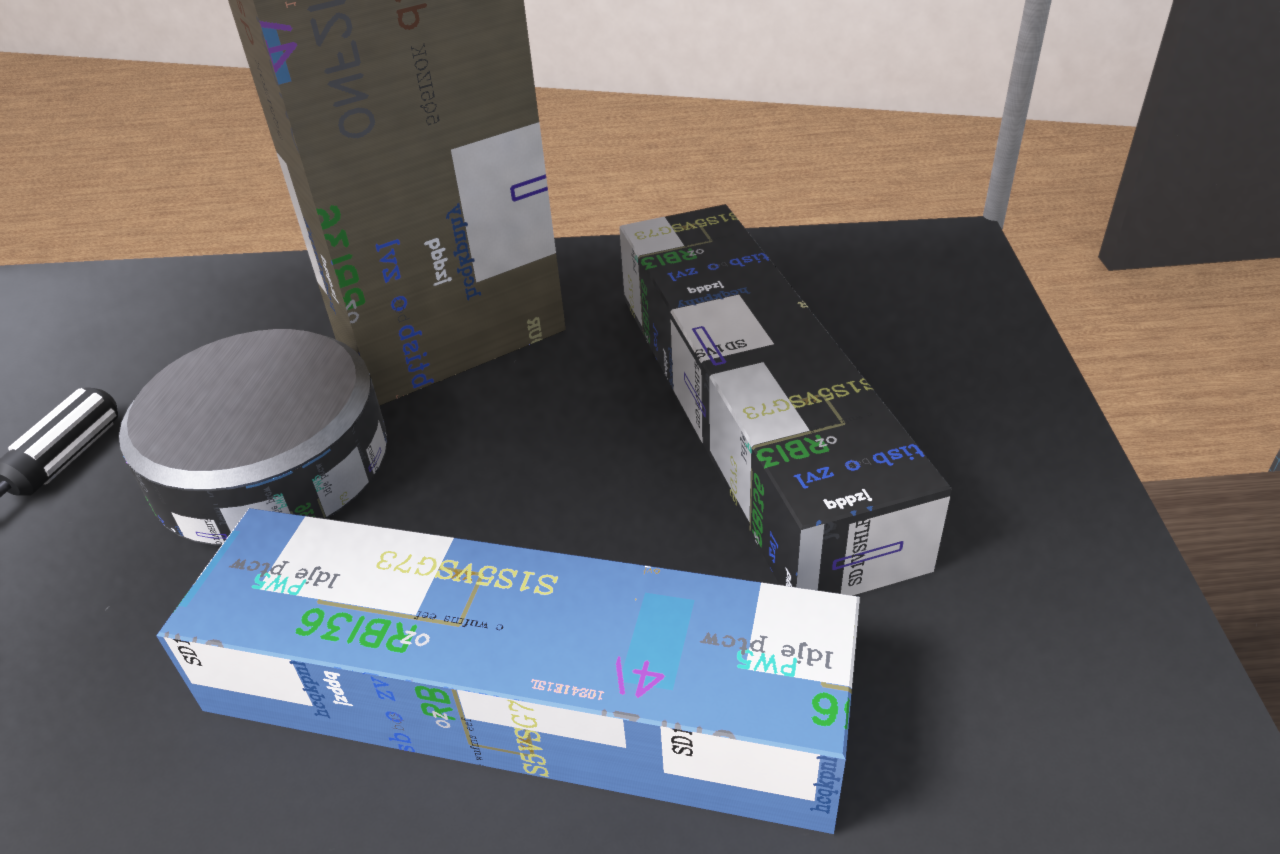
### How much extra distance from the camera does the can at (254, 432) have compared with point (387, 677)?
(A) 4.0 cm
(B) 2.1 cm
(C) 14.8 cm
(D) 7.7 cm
D

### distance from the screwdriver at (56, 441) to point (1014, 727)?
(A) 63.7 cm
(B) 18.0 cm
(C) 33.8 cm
C

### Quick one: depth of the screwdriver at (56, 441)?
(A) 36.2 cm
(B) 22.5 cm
A

